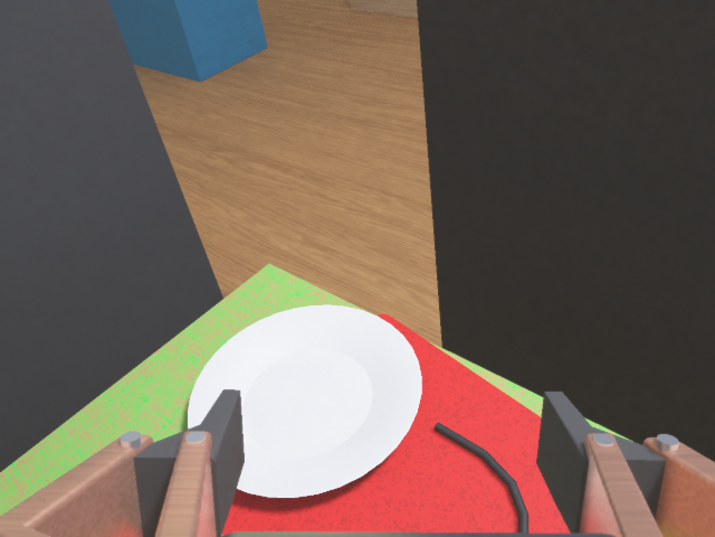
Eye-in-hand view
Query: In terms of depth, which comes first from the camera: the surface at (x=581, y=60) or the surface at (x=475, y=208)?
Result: That's the surface at (x=581, y=60).
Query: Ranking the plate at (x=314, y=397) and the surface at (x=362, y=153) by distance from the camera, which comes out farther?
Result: The surface at (x=362, y=153), I'd say.
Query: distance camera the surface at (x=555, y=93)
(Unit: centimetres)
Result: Estimated at 65.5 centimeters.
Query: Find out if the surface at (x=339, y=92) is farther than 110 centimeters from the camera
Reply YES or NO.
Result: YES.
